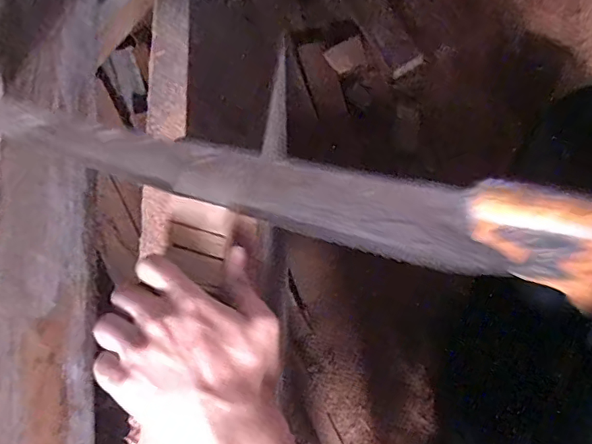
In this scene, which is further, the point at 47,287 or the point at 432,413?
the point at 432,413

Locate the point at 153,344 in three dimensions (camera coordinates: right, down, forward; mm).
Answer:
(-74, 67, 287)

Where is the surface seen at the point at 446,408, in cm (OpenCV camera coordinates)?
(20.8, 26.0, 66.9)

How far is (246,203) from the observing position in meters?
0.335

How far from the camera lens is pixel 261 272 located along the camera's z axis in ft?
2.377

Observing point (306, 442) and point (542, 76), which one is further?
point (542, 76)

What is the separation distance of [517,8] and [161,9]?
60.1 centimetres

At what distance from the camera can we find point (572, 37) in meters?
0.827

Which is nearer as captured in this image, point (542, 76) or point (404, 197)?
point (404, 197)

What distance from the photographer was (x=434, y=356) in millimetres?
700

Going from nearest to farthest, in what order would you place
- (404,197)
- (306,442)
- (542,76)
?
(404,197)
(306,442)
(542,76)

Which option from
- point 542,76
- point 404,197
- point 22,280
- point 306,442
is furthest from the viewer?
point 542,76

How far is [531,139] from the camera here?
0.519 metres

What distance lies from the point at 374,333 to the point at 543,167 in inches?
13.08

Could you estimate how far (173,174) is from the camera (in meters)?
0.341

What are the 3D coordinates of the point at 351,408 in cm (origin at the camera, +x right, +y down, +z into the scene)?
(7.4, 25.1, 66.5)

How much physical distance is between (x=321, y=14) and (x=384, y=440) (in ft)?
2.161

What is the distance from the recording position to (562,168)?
1.651 feet

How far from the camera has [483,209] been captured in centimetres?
23.3

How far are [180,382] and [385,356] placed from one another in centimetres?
47.6

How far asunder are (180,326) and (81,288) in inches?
9.44

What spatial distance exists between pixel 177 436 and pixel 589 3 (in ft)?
3.051

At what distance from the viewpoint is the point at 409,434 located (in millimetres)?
658
